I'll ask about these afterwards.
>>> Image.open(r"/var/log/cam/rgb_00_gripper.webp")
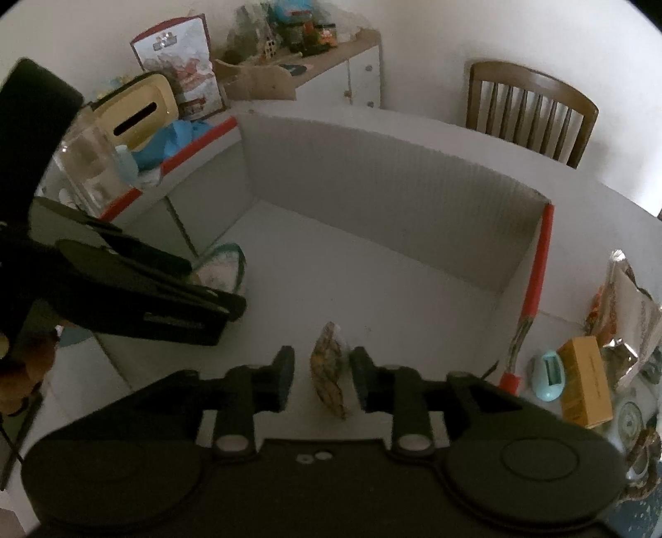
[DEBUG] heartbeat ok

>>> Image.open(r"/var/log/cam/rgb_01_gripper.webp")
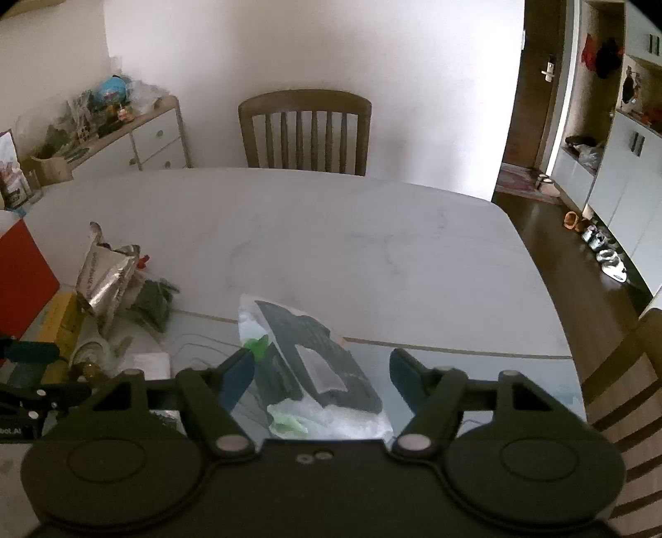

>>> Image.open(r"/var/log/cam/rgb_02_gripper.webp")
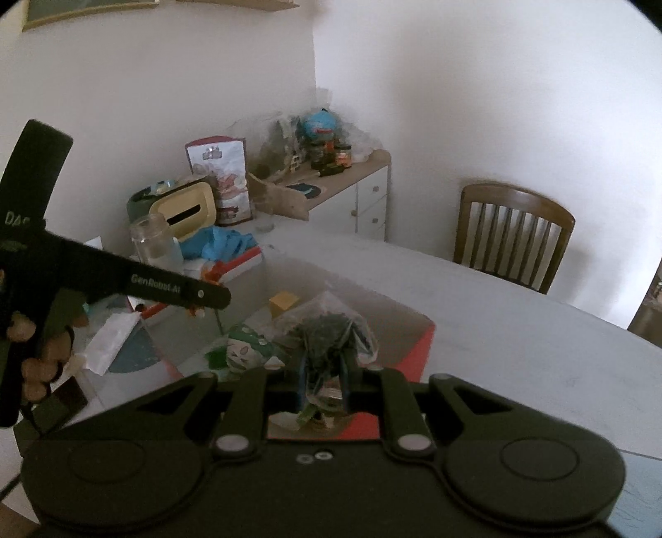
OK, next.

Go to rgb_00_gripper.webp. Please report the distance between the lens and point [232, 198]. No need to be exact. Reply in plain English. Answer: The estimated depth of point [232, 198] from the camera is 30 cm.
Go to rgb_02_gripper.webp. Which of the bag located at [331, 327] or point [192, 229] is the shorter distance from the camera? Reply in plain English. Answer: When the bag located at [331, 327] and point [192, 229] are compared by distance to the camera, the closer is the bag located at [331, 327].
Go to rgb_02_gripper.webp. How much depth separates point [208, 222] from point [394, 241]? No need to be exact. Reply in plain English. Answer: The front-to-back separation from point [208, 222] back to point [394, 241] is 66 cm.
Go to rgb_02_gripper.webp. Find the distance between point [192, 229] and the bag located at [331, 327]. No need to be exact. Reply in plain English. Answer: A straight line from point [192, 229] to the bag located at [331, 327] would be 64 cm long.
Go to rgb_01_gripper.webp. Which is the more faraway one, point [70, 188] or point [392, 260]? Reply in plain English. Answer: Seen from the camera, of point [70, 188] and point [392, 260] the further one is point [70, 188].
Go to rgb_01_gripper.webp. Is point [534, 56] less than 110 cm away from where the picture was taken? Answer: Nope
